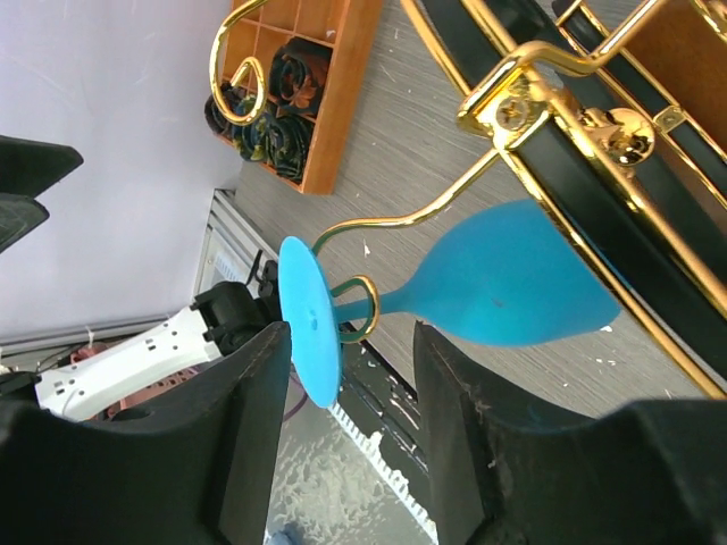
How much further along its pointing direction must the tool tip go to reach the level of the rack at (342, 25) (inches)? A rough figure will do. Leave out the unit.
17
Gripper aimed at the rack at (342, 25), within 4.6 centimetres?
No
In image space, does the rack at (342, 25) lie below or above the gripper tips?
Above
